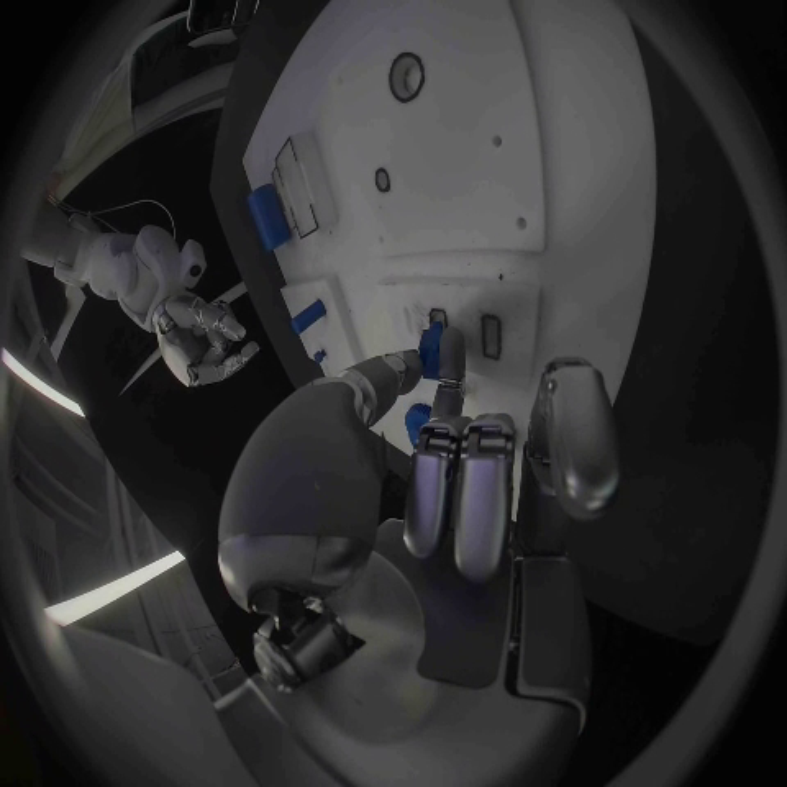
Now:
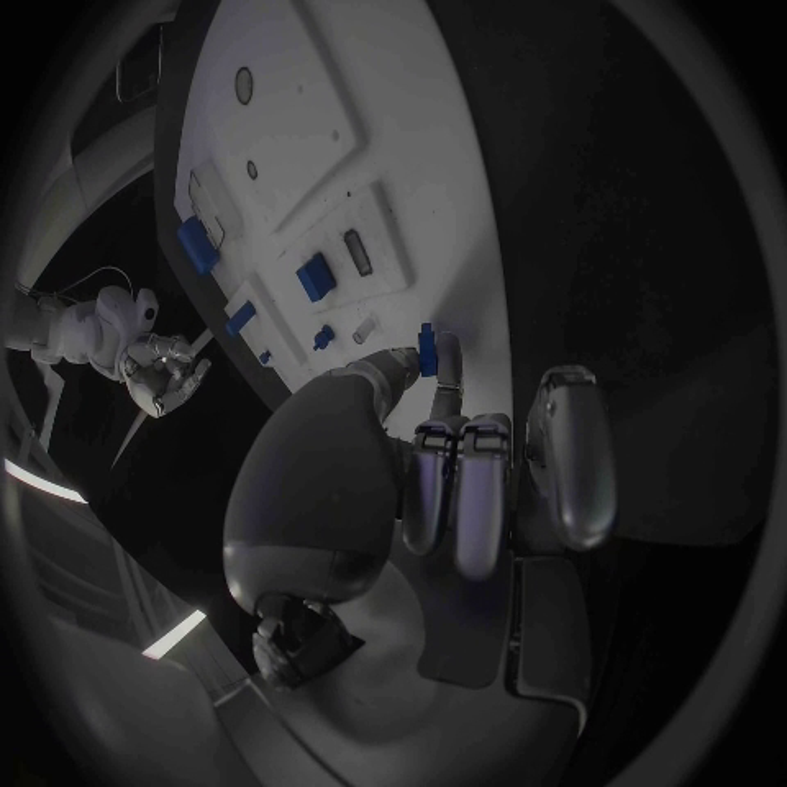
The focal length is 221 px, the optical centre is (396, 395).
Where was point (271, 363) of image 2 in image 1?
[323, 362]
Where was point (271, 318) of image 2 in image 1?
[342, 326]
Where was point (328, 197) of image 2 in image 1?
[473, 263]
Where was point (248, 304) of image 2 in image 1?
[318, 303]
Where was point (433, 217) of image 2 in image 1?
[575, 348]
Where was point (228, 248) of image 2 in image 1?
[310, 238]
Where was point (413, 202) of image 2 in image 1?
[564, 326]
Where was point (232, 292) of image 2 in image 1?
[295, 279]
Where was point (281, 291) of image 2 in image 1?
[365, 309]
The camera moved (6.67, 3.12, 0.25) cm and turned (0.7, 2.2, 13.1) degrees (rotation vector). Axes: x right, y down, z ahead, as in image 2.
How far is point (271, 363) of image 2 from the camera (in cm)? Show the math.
Match in image 1: (323, 362)
Lens distortion: too large to triangulate
Depth by eye ≈ 30.5 cm
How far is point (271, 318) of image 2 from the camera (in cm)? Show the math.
Match in image 1: (342, 326)
Lens distortion: too large to triangulate
Depth by eye ≈ 22.0 cm
